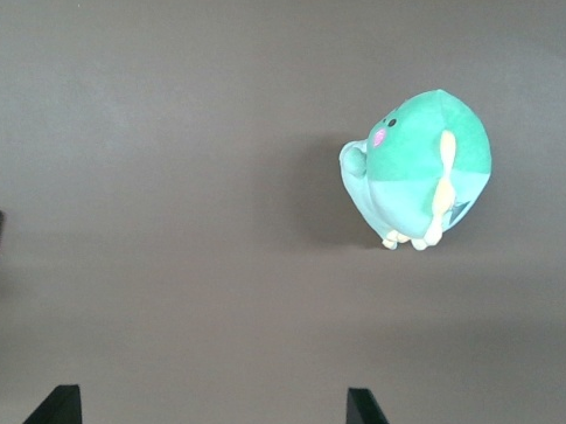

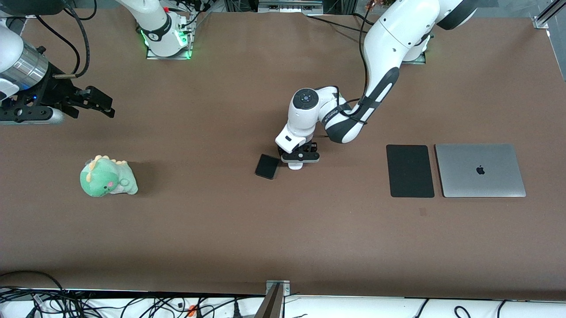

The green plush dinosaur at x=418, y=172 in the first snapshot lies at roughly 14.5 inches from the camera.
